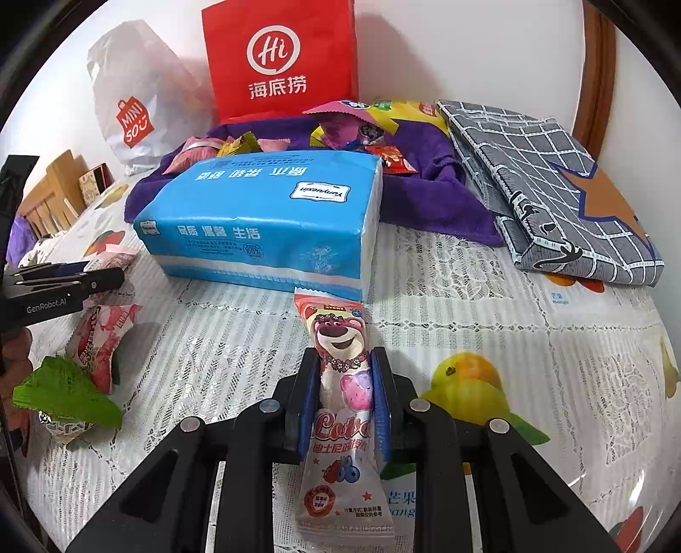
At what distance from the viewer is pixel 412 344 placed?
5.21 inches

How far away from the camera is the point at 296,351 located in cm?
13.1

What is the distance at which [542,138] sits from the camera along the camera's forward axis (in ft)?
0.87

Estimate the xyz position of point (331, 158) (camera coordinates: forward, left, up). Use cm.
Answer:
(14.5, 0.9, 8.0)

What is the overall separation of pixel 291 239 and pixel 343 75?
314 millimetres

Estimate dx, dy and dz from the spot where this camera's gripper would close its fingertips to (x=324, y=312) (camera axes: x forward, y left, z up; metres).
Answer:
(0.000, 0.011, 0.025)

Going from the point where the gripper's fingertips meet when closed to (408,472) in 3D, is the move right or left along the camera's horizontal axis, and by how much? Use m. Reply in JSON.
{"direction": "right", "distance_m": 0.025}

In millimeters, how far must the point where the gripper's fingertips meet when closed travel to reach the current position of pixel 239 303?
75

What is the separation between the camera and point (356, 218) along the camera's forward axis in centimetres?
11.0

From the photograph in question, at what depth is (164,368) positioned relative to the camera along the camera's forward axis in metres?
0.12

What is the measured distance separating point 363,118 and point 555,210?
0.671 feet

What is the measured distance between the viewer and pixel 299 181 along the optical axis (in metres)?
0.13

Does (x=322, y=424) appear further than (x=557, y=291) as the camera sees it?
No

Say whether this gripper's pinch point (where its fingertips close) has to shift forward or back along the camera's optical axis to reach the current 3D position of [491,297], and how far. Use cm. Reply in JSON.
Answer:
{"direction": "forward", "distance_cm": 2.0}

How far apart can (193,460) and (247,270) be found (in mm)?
110

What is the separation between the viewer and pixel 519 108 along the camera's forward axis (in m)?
0.33

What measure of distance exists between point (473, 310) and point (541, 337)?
0.167 feet

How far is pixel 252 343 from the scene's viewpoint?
134 mm

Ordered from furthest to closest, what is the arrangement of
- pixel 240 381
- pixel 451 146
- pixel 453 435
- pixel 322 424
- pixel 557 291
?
pixel 451 146
pixel 557 291
pixel 240 381
pixel 322 424
pixel 453 435

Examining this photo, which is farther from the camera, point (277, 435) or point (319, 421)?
point (319, 421)

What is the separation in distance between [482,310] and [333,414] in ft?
0.35

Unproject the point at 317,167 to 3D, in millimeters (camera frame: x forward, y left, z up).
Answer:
(135, 16, 68)

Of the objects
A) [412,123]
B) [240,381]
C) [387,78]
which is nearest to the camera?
[240,381]

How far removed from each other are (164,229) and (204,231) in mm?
35

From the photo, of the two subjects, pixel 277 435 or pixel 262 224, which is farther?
pixel 262 224

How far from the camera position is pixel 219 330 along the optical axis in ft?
0.46

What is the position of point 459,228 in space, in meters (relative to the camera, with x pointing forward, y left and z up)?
(0.184, -0.087, 0.047)
